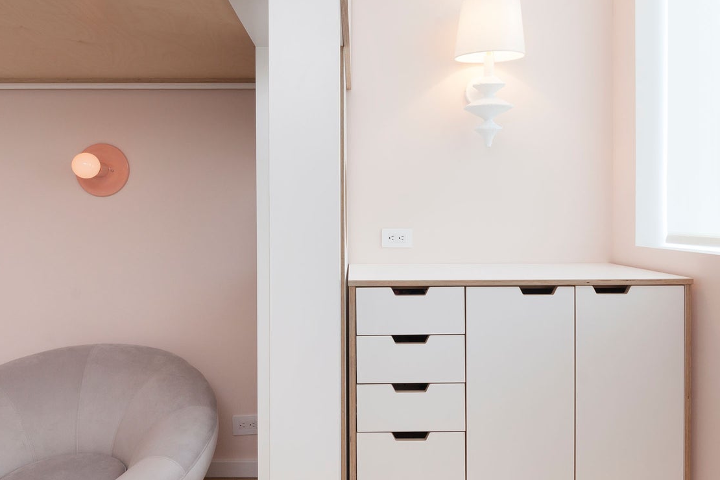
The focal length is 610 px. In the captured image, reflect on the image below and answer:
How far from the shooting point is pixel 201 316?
2441mm

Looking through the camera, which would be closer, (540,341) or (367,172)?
(540,341)

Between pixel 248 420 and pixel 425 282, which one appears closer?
pixel 425 282

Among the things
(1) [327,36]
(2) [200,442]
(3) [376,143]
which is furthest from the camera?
(3) [376,143]

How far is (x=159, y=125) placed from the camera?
2.40 meters

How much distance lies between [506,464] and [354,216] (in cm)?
101

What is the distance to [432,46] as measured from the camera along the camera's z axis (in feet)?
7.60

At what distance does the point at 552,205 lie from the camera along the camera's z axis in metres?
2.38

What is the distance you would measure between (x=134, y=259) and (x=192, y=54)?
949 mm

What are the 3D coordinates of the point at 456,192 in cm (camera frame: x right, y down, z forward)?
(37, -18, 235)

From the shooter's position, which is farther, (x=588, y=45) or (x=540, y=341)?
(x=588, y=45)

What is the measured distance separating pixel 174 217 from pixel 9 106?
798 millimetres

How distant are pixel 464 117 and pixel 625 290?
34.5 inches

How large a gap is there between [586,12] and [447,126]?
69 centimetres

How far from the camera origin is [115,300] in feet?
7.98

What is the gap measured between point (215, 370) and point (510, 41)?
168cm

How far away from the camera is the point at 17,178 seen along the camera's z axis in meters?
2.40

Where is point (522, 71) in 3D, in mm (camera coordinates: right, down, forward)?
(623, -653, 2332)

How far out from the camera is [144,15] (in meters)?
1.40

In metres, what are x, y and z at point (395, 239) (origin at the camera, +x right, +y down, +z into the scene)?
(0.13, -0.01, 2.35)

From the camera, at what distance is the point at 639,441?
186 cm

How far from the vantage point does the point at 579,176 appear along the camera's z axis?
2.37 meters

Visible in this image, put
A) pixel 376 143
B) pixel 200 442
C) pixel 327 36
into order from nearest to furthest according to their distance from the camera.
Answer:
pixel 327 36 → pixel 200 442 → pixel 376 143
